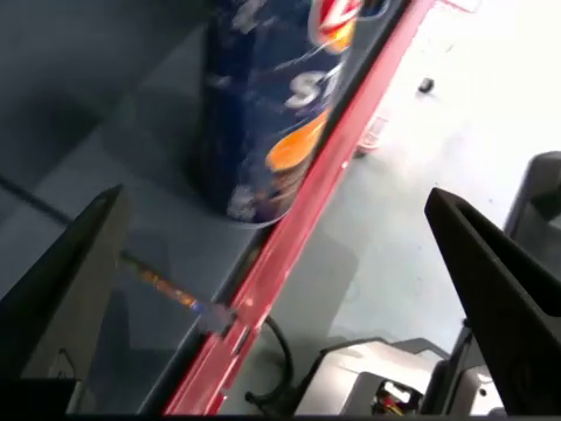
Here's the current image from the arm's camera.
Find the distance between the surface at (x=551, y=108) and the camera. 73.5 inches
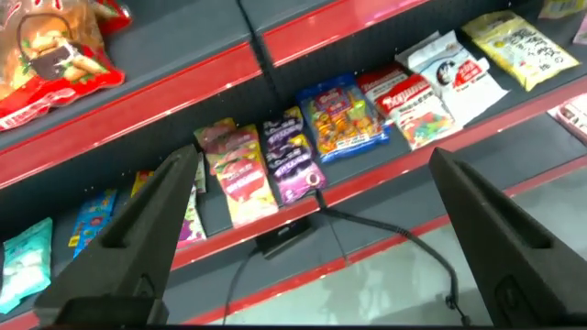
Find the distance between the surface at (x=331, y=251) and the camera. 39.8 inches
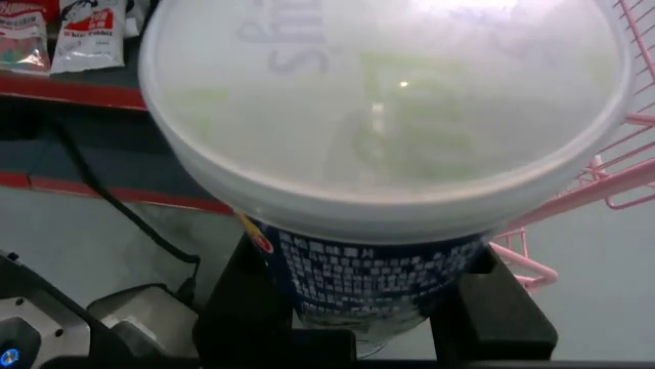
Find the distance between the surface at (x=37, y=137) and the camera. 41.2 inches
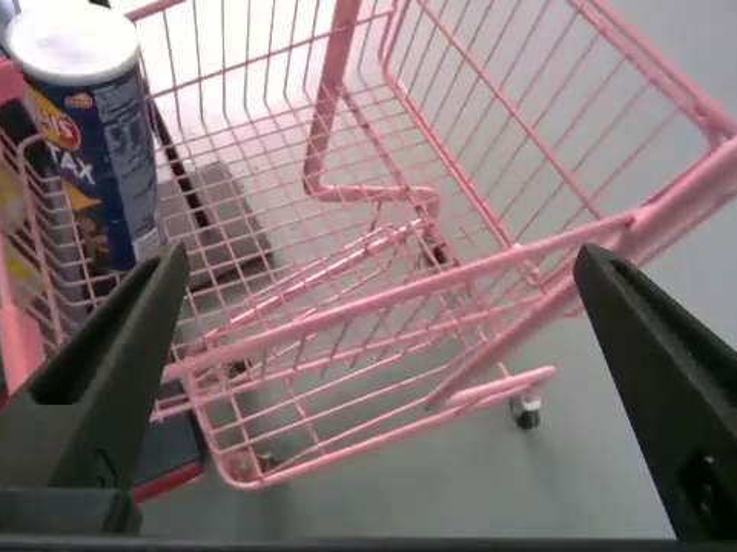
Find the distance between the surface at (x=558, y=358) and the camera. 42.9 inches
